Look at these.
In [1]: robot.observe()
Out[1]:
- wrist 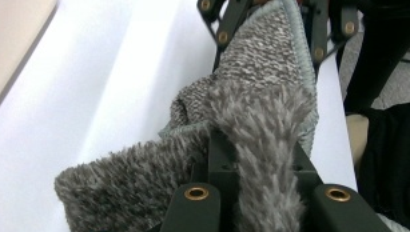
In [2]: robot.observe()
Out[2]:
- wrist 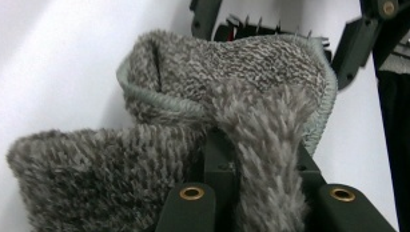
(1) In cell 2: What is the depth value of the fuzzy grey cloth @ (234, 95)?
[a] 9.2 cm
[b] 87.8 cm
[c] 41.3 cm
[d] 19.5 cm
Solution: a
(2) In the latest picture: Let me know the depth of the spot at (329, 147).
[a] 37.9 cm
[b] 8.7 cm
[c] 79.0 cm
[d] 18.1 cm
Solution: d
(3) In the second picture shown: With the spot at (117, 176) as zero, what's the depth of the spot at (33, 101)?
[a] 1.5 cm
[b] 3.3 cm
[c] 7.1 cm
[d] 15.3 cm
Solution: c
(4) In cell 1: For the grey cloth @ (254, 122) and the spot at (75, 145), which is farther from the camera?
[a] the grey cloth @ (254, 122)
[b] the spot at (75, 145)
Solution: b
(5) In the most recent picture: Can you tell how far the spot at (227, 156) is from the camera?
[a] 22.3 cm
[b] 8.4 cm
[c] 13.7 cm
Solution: b
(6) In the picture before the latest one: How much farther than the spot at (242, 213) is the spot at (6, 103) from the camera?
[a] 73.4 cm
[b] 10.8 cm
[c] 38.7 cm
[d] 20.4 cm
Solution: d
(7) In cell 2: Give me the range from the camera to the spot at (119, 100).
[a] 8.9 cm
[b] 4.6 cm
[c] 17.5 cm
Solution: c
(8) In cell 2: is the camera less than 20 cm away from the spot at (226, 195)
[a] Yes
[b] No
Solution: a
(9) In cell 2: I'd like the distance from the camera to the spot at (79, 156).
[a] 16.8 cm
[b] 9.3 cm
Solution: b
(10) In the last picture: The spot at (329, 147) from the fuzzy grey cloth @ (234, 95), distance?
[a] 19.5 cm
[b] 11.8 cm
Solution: b
